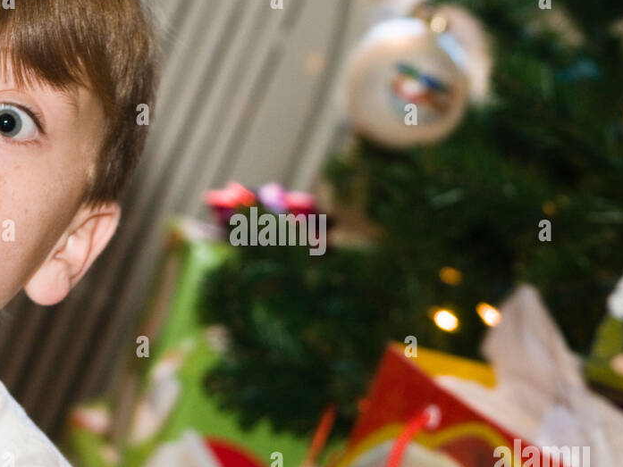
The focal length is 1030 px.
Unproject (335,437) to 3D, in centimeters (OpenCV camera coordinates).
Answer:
(3, 24, 119)

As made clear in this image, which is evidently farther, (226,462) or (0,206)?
(226,462)

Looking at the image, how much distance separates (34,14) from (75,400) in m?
1.36

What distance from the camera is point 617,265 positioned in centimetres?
99

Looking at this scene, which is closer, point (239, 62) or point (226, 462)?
point (226, 462)

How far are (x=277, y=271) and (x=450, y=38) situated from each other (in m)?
0.48

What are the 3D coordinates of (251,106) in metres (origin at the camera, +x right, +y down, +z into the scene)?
(-0.11, -0.23, 1.87)

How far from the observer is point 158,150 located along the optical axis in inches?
71.9

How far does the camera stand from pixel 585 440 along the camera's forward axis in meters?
0.82

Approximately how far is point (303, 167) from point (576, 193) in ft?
2.91

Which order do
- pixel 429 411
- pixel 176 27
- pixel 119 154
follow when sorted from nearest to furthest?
1. pixel 119 154
2. pixel 429 411
3. pixel 176 27

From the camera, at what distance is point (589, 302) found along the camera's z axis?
993 mm

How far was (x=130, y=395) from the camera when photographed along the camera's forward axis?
1.49 m

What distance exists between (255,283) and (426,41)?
43 cm

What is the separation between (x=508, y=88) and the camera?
106 centimetres

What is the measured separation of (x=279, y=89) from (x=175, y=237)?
502 mm

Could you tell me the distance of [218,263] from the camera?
4.40ft

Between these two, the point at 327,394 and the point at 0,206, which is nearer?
the point at 0,206

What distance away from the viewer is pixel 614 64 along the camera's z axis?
1166 mm

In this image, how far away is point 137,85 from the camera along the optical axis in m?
0.57

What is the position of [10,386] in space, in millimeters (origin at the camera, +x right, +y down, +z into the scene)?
(-520, 264, 1745)

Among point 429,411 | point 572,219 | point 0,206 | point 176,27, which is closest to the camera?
point 0,206

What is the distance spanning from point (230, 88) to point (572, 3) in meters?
0.82
